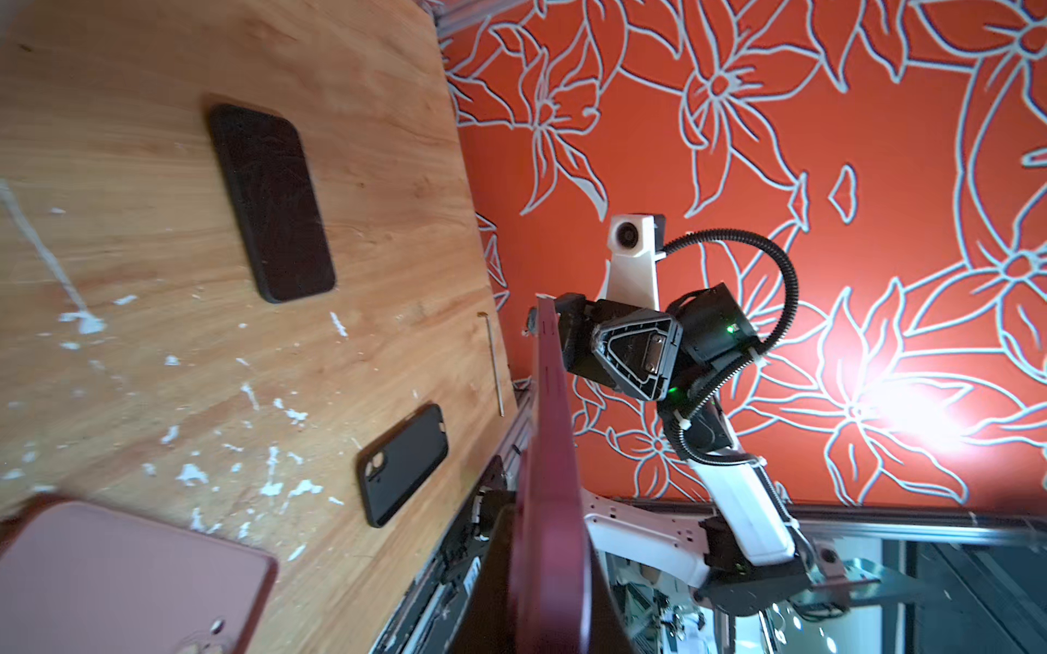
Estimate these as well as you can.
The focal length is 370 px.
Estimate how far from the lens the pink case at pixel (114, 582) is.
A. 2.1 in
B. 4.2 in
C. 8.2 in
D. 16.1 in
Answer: C.
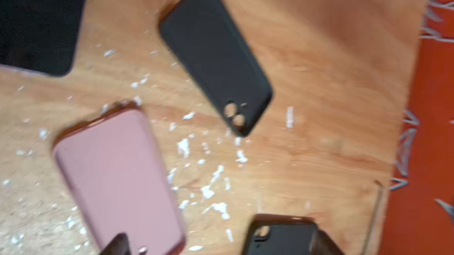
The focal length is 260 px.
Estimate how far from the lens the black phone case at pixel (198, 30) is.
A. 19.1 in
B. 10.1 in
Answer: B.
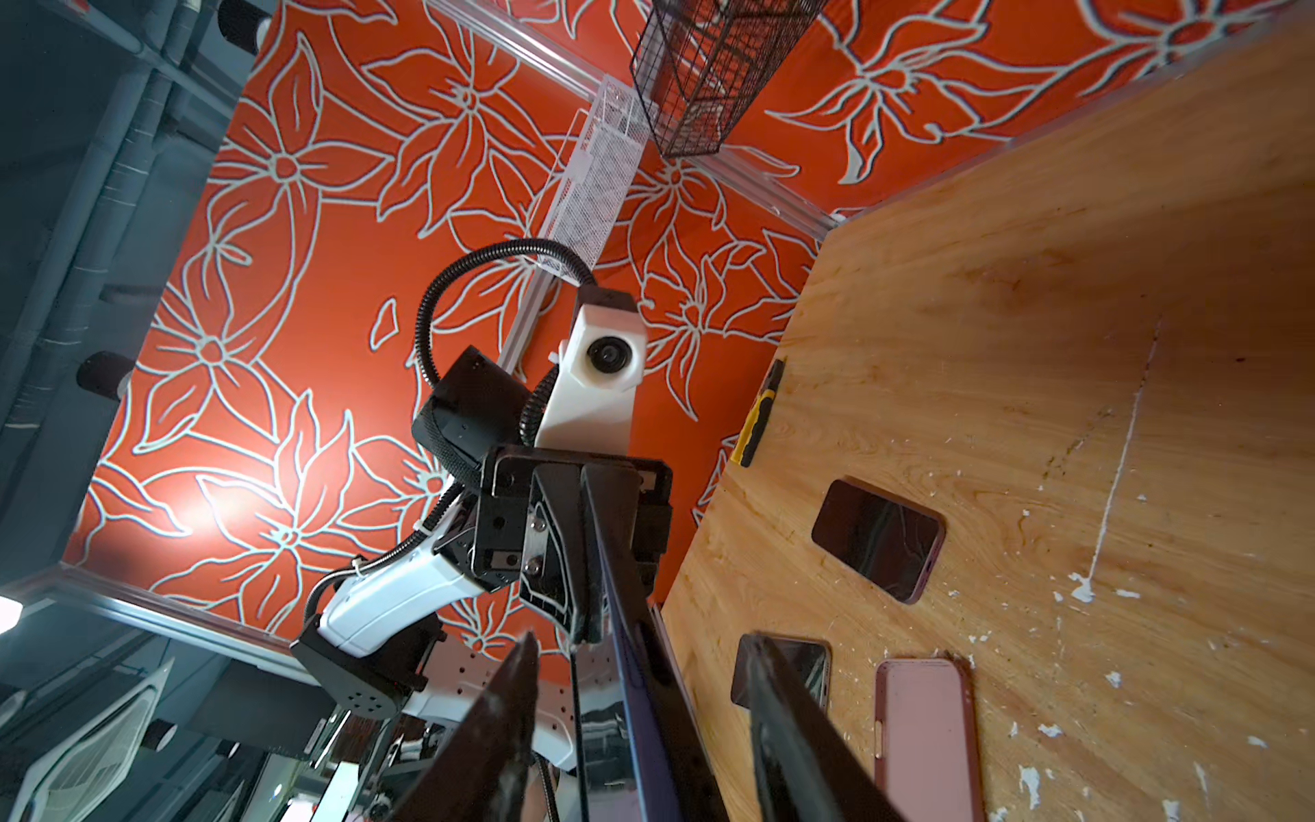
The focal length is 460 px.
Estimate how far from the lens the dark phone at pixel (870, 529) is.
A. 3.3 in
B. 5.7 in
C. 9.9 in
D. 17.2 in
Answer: D.
